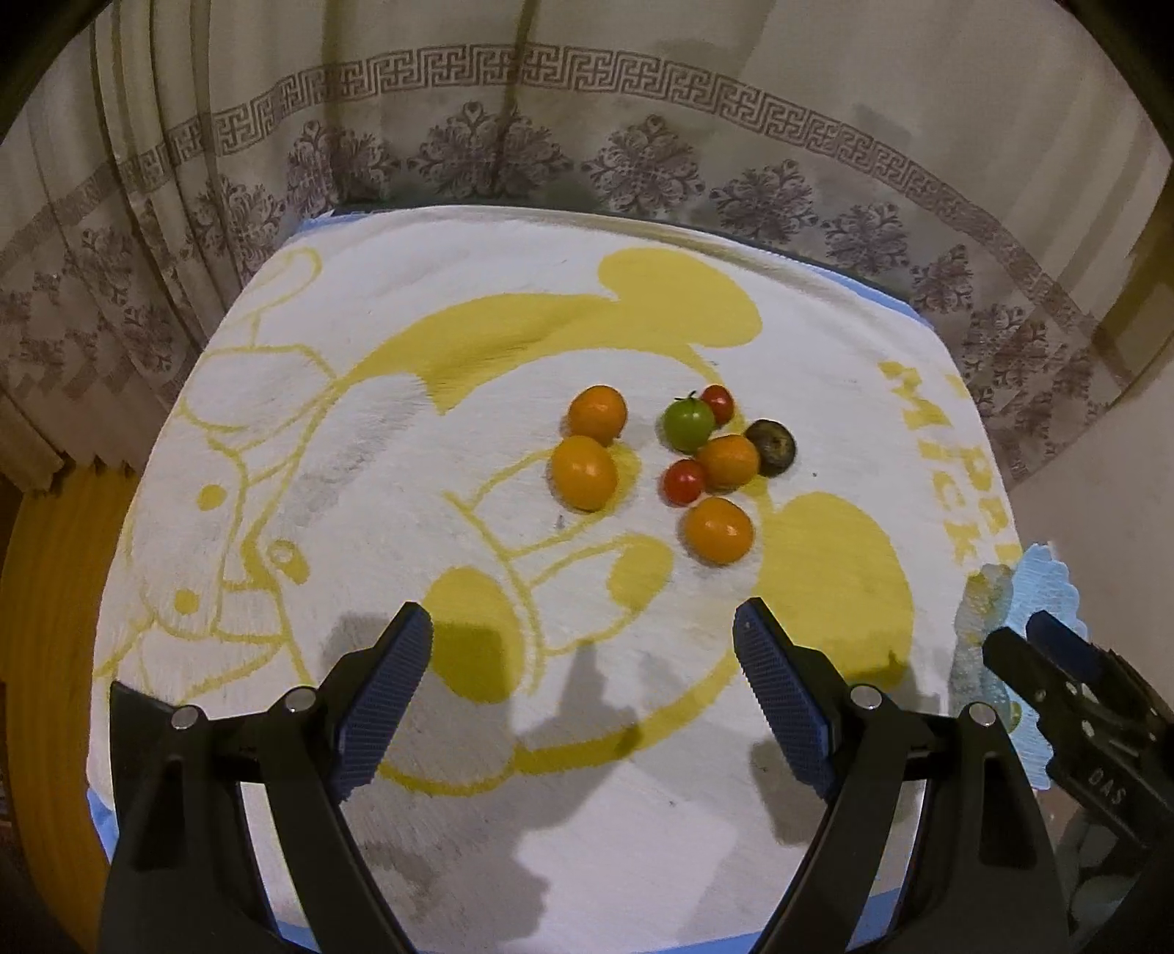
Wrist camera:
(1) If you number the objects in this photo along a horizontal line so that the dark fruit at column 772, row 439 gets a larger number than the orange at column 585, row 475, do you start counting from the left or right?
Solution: Left.
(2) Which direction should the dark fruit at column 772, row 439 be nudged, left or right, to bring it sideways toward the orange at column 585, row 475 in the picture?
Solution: Left.
